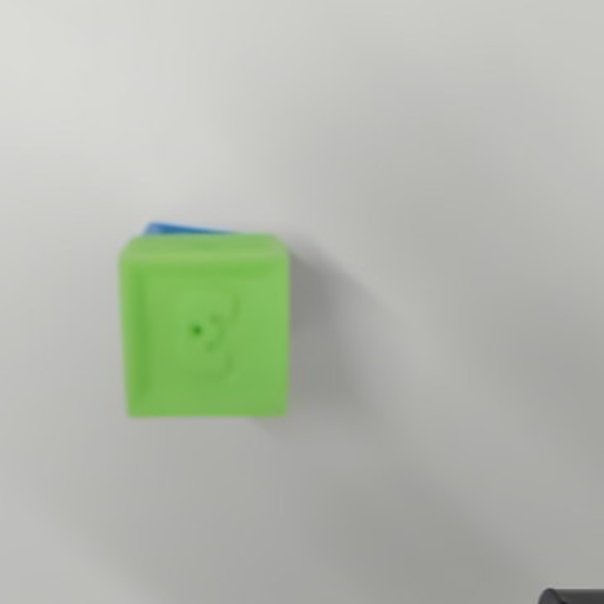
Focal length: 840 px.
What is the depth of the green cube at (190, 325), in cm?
27.7
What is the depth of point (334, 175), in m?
0.359
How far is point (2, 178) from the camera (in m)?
0.359
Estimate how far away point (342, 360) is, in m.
0.382
